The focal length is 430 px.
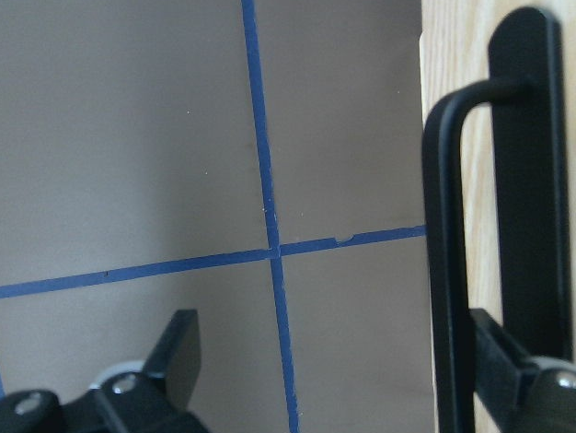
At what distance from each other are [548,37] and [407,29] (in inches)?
9.01

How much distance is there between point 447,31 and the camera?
22.3cm

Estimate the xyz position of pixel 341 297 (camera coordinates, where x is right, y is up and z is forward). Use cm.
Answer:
(4.7, -7.1, 37.8)

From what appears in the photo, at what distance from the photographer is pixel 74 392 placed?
1.179 ft

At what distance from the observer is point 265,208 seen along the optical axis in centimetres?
35.7

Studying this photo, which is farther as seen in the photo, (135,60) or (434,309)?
(135,60)

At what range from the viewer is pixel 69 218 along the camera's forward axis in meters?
0.338

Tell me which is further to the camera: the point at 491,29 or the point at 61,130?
the point at 61,130

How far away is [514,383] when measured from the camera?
0.350 ft

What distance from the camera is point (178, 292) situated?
358 millimetres

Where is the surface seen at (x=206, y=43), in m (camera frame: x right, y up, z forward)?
(-0.063, 0.133, 0.332)

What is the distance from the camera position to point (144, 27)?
32.4cm

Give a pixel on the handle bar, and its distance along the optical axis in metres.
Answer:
(445, 274), 0.132 metres

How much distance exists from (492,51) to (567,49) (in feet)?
0.116

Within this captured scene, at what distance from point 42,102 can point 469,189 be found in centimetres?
30.3

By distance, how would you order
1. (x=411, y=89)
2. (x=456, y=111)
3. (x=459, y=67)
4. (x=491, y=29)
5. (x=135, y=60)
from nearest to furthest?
(x=456, y=111) → (x=491, y=29) → (x=459, y=67) → (x=135, y=60) → (x=411, y=89)

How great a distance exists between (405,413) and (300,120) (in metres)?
0.288

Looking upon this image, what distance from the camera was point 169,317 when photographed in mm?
360
